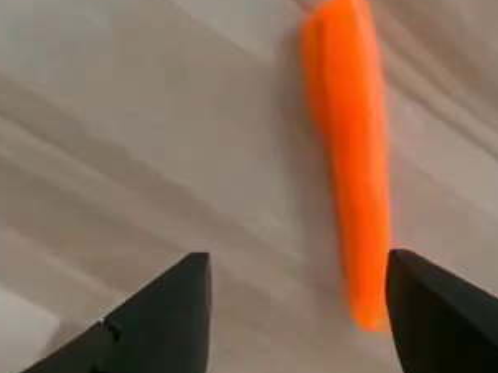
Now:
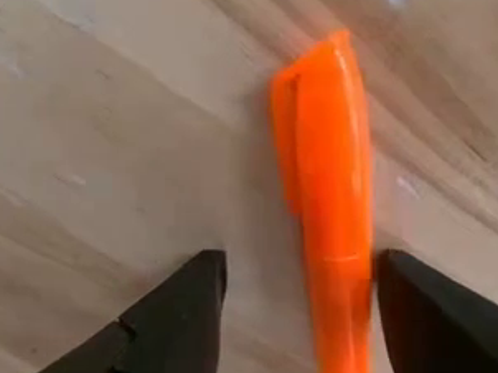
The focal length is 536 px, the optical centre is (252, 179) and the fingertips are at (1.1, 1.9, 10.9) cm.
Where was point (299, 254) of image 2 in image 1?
[327, 178]
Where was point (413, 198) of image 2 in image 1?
[419, 125]
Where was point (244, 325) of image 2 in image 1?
[282, 243]
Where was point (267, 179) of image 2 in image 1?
[300, 111]
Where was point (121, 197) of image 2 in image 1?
[185, 130]
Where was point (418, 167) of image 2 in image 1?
[421, 98]
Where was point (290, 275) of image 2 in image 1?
[320, 194]
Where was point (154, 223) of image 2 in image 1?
[208, 151]
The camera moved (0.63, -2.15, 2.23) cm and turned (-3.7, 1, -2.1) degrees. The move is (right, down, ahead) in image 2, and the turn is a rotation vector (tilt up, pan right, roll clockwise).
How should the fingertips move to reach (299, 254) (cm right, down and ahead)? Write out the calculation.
In image 1: (327, 178)
Lens distortion: small
With the camera's turn undone = (327, 178) rotated by (3.7, -1, 2.1) degrees = (318, 146)
Parallax in y = 146 − 254 = -108 px
Pixels from centre = 146 − 179 = -33 px
Depth = (focal length × move down − pixels from centre × move ahead) / parallax = (536 × (-2.15) − (-33) × 2.23) / (-108) = (-1152.4 − (-73.59)) / (-108) = -1078.81 / (-108) = 10.0 cm
Right of the camera = (x − centre x) × depth / focal length = (299 − 252) × 10.0 / 536 = 0.9 cm
Down from the camera = (y − centre y) × depth / focal length = (254 − 179) × 10.0 / 536 = 1.4 cm
Offset = (right, down, depth) − fingertips = (0.9, 1.4, 10.0) − (1.1, 1.9, 10.9) = (-0.2, -0.5, -0.9) cm
Would the fingertips close on that exact spot? yes
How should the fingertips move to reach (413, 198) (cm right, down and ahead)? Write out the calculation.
In image 1: (419, 125)
Lens distortion: small
With the camera's turn undone = (419, 125) rotated by (3.7, -1, 2.1) degrees = (413, 96)
Parallax in y = 96 − 198 = -102 px
Pixels from centre = 96 − 179 = -83 px
Depth = (focal length × move down − pixels from centre × move ahead) / parallax = (536 × (-2.15) − (-83) × 2.23) / (-102) = (-1152.4 − (-185.09)) / (-102) = -967.31 / (-102) = 9.5 cm
Right of the camera = (x − centre x) × depth / focal length = (413 − 252) × 9.5 / 536 = 2.9 cm
Down from the camera = (y − centre y) × depth / focal length = (198 − 179) × 9.5 / 536 = 0.3 cm
Offset = (right, down, depth) − fingertips = (2.9, 0.3, 9.5) − (1.1, 1.9, 10.9) = (1.8, -1.6, -1.4) cm
Would the fingertips close on that exact spot? no
